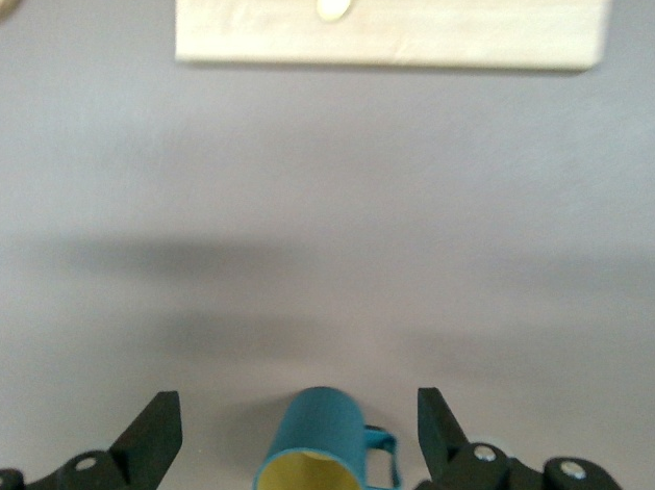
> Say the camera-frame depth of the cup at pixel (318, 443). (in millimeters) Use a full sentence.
Along the camera's viewing axis, the cup at pixel (318, 443) is 276mm out.
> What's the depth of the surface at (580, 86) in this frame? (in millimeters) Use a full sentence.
In this image, the depth of the surface at (580, 86) is roughly 313mm.
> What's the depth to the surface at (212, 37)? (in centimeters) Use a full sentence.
The distance between the lens and the surface at (212, 37) is 31.9cm.
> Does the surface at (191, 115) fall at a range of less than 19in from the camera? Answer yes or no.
Yes
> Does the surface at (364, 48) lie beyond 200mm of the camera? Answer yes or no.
Yes
